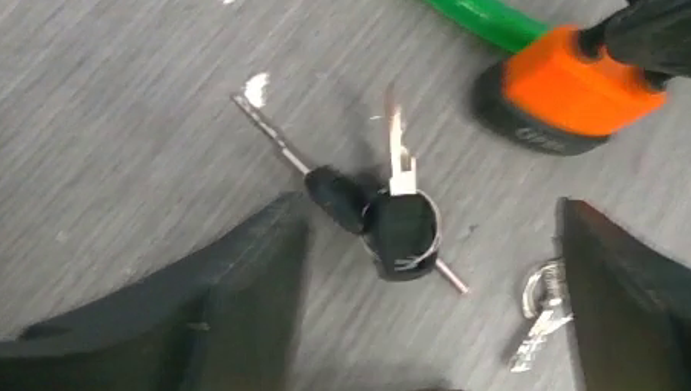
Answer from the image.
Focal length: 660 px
the point at <642, 203> camera depth = 23.3cm
the point at <690, 23> z-depth = 13.7cm
the point at <525, 115> depth (from camera) = 19.9cm
more distant: the point at <460, 371> or the point at <272, 382> = the point at <460, 371>
